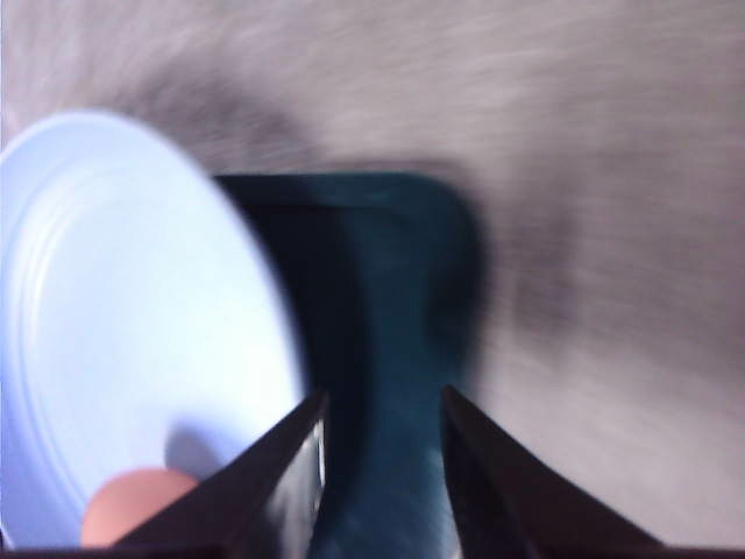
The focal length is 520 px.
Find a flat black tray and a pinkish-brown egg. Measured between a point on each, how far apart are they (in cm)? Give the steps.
Flat black tray: at (395, 292), depth: about 15.8 cm
Pinkish-brown egg: at (134, 507), depth: about 16.9 cm
Gap across the image: about 10.7 cm
Depth gap = 16.9 - 15.8 = 1.1 cm
Total distance = sqrt(gap across the image^2 + depth gap^2) = sqrt(10.7^2 + 1.1^2) = 10.8 cm
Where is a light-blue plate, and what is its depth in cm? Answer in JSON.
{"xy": [115, 292], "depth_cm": 22.0}
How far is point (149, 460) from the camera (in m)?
0.222
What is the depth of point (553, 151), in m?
0.135
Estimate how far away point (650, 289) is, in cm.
12.6
